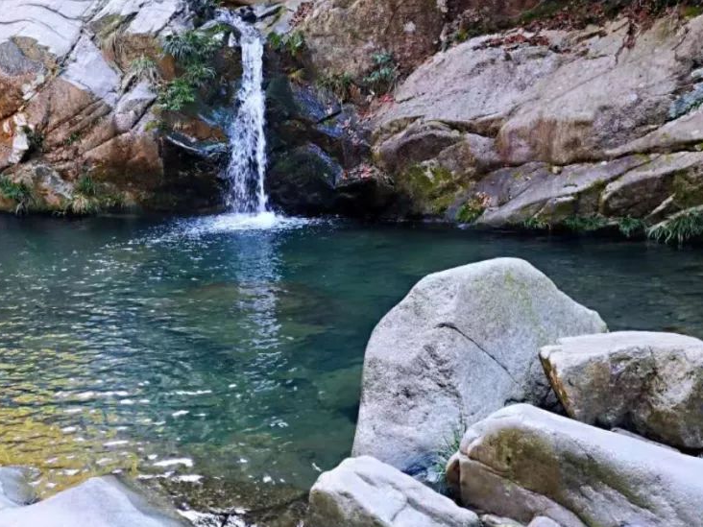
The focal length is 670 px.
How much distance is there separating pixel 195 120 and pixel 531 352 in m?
13.8

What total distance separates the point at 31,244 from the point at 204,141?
5237mm

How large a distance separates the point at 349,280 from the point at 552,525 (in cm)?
665

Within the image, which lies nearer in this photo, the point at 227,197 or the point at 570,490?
the point at 570,490

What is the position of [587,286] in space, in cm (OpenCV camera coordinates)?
(326, 32, 940)

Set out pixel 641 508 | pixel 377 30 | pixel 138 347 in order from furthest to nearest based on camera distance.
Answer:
pixel 377 30, pixel 138 347, pixel 641 508

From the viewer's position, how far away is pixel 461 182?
1472cm

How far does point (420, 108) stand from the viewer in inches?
619

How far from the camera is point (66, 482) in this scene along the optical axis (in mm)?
4623

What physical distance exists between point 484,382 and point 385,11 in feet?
47.0

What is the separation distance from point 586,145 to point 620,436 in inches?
399

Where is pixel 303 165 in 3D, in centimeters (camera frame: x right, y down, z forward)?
(-119, -243, 1651)

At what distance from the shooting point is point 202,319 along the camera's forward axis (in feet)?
28.0

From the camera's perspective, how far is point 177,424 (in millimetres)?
5618

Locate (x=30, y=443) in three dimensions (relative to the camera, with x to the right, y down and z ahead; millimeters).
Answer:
(-2514, 1411, 5172)

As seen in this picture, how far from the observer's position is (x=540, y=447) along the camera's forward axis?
4.03 meters

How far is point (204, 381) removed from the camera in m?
6.55

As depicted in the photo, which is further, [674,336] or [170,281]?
[170,281]

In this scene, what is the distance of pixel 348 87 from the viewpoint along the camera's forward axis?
56.0ft

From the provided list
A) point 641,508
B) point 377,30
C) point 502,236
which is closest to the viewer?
point 641,508

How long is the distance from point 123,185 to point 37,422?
13477 mm

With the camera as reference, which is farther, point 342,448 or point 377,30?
point 377,30

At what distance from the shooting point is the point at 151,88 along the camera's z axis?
1779 cm
